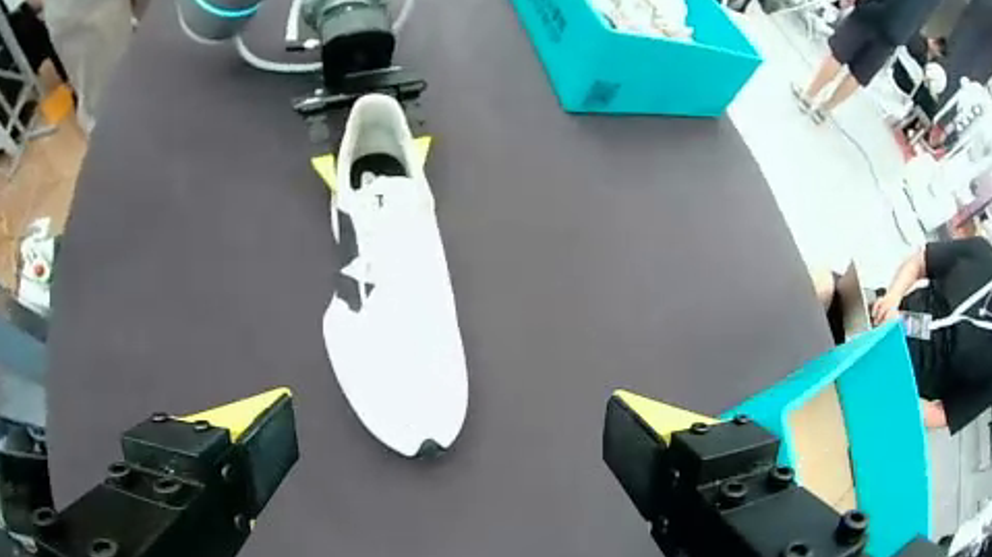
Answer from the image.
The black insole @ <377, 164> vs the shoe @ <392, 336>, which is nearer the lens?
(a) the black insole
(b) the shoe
(b)
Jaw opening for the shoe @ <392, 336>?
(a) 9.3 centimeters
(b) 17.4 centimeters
(a)
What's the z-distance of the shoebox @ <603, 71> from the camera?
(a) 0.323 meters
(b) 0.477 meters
(b)
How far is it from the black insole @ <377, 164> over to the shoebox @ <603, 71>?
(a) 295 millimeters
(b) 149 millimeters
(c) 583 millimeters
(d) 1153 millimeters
(a)
